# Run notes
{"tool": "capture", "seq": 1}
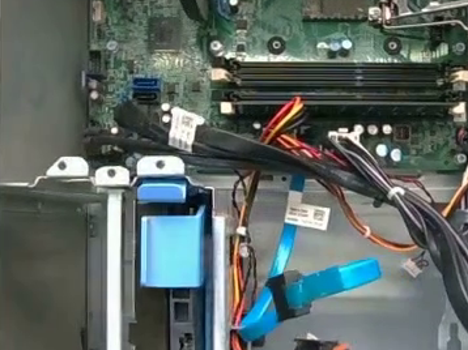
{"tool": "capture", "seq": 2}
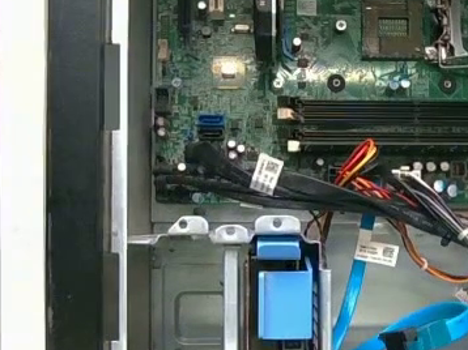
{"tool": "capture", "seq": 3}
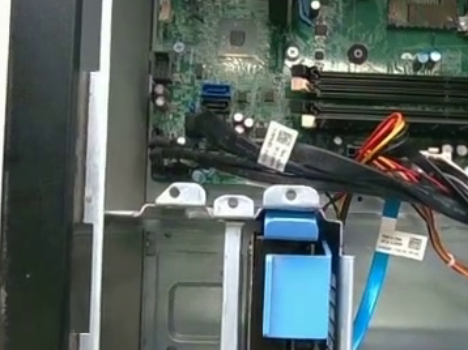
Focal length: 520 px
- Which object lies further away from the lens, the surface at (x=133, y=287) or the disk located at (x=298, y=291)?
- The surface at (x=133, y=287)
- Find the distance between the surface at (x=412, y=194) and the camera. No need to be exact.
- 234mm
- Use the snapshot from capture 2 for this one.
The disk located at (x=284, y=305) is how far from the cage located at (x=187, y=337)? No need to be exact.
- 171mm
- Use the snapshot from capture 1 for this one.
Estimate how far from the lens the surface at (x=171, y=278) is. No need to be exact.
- 189mm
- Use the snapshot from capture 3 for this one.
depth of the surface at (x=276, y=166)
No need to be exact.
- 234mm
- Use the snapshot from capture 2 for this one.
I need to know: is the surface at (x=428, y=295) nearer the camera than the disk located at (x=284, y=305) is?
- No
